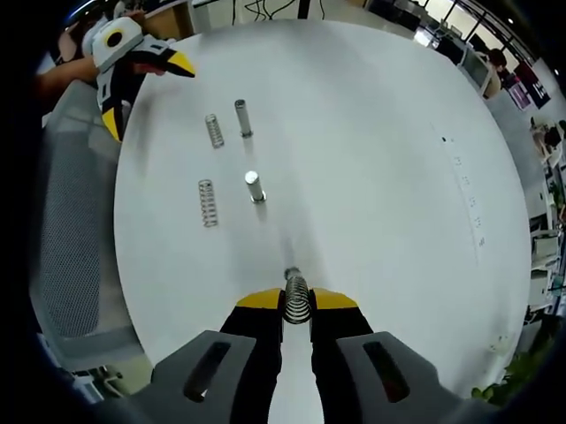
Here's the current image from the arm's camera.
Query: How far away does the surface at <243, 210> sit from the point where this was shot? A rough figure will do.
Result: about 20 centimetres
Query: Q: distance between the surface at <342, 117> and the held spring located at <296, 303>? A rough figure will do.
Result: about 25 centimetres
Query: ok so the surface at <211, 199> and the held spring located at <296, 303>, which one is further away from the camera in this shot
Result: the surface at <211, 199>
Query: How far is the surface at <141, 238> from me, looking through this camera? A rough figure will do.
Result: about 18 centimetres
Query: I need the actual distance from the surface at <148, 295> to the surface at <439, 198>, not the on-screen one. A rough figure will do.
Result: about 43 centimetres
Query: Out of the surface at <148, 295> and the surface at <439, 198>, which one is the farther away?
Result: the surface at <439, 198>
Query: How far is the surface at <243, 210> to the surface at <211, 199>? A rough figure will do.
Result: about 4 centimetres
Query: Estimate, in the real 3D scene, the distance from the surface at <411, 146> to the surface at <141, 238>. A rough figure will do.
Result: about 41 centimetres
